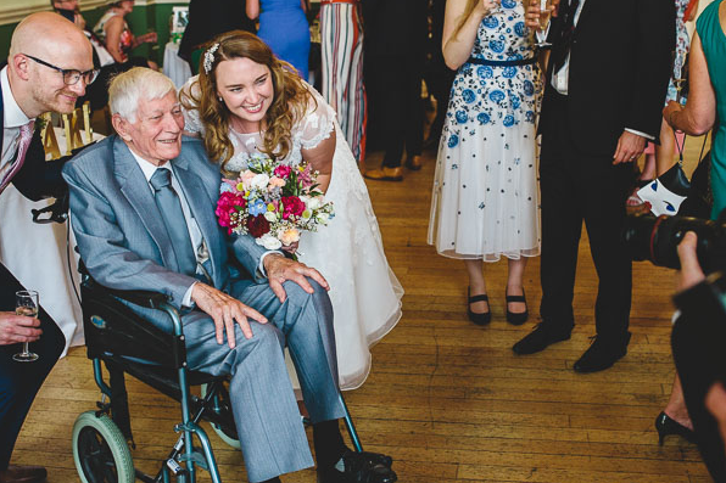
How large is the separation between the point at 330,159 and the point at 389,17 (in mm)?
3294

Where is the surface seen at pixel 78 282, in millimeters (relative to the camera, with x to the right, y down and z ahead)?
(-1175, 170, 3705)

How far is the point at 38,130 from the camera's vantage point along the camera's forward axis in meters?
3.08

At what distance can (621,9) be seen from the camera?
2983 mm

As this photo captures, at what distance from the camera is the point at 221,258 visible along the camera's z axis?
8.68ft

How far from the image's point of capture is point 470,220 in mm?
3761

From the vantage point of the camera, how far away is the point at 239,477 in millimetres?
2824

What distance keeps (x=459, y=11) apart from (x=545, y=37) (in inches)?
13.8

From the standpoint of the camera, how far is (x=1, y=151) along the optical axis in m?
2.42

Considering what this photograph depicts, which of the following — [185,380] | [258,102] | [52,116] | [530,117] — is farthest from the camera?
[52,116]

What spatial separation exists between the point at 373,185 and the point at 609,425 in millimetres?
3357

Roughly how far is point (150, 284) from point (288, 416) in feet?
1.66

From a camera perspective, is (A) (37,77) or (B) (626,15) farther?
(B) (626,15)

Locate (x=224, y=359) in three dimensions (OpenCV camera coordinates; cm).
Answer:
(-36, 31, 235)

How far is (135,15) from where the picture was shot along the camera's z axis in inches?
324

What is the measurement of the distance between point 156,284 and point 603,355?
6.01ft

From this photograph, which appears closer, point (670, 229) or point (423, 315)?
point (670, 229)

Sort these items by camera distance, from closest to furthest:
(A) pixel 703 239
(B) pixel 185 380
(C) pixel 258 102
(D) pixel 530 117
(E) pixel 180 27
(A) pixel 703 239, (B) pixel 185 380, (C) pixel 258 102, (D) pixel 530 117, (E) pixel 180 27

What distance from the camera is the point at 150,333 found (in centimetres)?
227

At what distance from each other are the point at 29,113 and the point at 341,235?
3.60ft

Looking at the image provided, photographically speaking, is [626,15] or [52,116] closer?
[626,15]

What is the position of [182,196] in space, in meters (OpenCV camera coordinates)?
(-0.53, -0.13, 2.60)

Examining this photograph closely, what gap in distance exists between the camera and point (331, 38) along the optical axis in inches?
245
